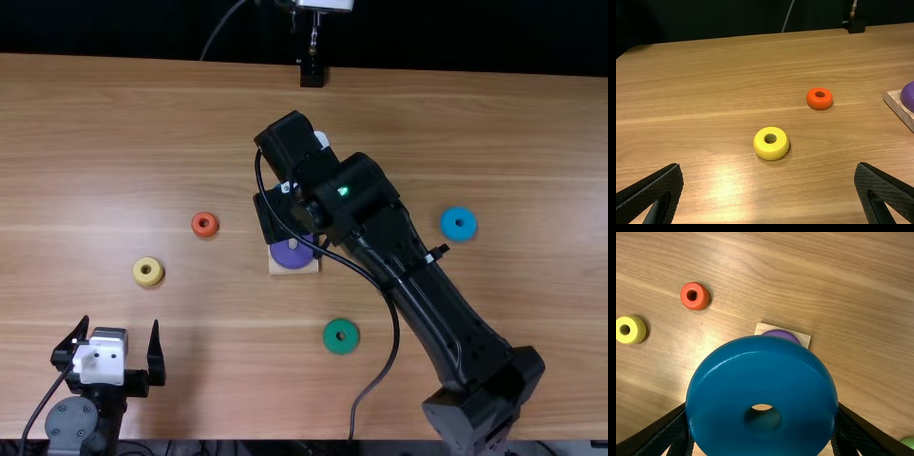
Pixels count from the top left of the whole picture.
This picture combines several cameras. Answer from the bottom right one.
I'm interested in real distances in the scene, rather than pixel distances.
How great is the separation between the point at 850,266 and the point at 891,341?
5.33 inches

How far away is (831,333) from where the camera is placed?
0.944 feet

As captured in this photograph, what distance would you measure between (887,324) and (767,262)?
214 mm

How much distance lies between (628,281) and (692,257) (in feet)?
0.385

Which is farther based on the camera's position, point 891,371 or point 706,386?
point 891,371

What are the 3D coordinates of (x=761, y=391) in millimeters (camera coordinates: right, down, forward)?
(0, 18, 69)

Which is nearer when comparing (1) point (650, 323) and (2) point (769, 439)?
(2) point (769, 439)

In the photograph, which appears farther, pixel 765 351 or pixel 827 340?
pixel 827 340

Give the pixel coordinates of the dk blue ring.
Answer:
[716,376]

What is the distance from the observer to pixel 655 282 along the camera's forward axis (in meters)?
0.297

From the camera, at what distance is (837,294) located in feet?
0.929

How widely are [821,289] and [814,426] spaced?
252 millimetres

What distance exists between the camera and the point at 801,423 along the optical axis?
0.075 m

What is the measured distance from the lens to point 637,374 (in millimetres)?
309

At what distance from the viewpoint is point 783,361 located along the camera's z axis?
0.214ft

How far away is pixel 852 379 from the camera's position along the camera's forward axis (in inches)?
11.47

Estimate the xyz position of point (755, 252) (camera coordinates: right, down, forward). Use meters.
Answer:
(-0.010, -0.146, 0.285)

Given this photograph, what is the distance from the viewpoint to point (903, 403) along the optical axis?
290 millimetres
